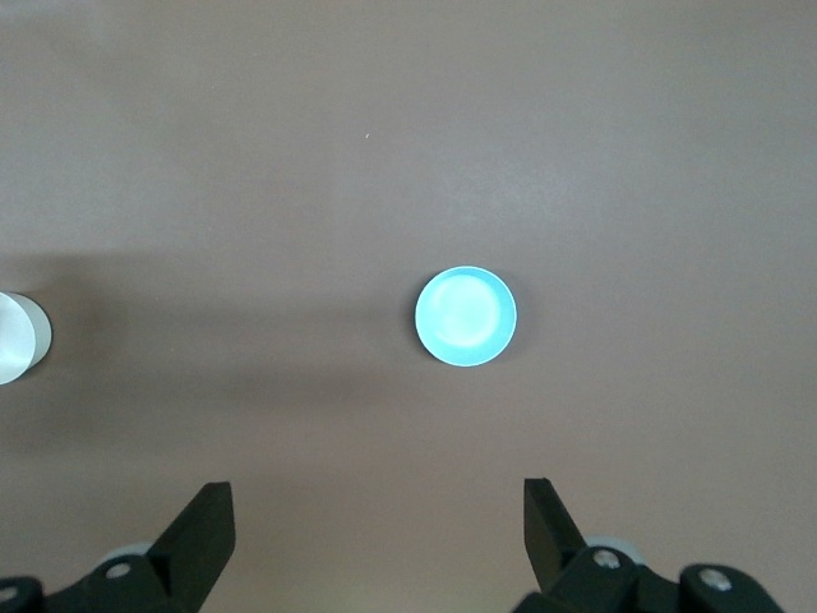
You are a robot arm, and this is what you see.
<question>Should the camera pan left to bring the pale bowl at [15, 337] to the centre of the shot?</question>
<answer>yes</answer>
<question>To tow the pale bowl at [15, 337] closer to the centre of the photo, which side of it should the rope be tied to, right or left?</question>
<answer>right</answer>
